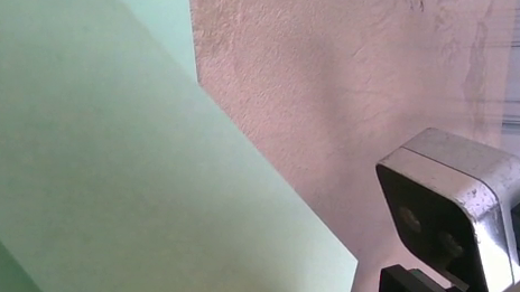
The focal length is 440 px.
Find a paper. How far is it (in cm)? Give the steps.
Pixel: (156, 229)
Opposite edges: (29, 274), (216, 107)
Apparent size = √((216 - 29)² + (274 - 107)²) = 251 px
Actual size ≈ 4.1 cm
Depth = focal length × actual size / apparent size = 440 × 4.1 / 251 = 7.2 cm
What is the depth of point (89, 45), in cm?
6.7
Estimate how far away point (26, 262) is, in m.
0.067
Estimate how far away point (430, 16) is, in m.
0.250
